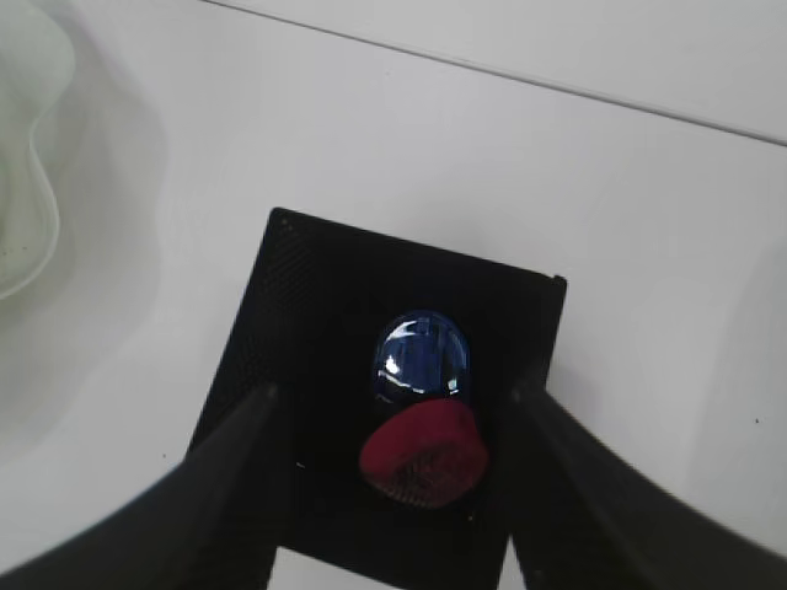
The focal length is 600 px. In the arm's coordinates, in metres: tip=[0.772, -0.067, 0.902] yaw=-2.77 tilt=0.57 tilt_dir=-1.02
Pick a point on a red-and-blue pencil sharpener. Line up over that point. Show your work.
Red-and-blue pencil sharpener: at (421, 427)
Going straight down, the gripper lands at: (392, 396)
Offset right in the picture ≈ 0.006 m
Offset up in the picture ≈ -0.004 m
Picture right, in the arm's axes = (cos(yaw), sin(yaw)) = (cos(-2.77), sin(-2.77)) = (-0.932, -0.363)
Picture up, in the arm's axes = (-sin(yaw), cos(yaw)) = (0.363, -0.932)
Move = offset right × picture right + offset up × picture up = 0.006 × (-0.932, -0.363) + (-0.004) × (0.363, -0.932) = (-0.007, 0.002) m
Goal = tip + move = (0.772, -0.067) + (-0.007, 0.002) = (0.765, -0.065) m
Distance to move = √((-0.007)² + 0.002²) = 0.007 m
Already lined up (within 0.02 m)? 0.007 < 0.02, so yes
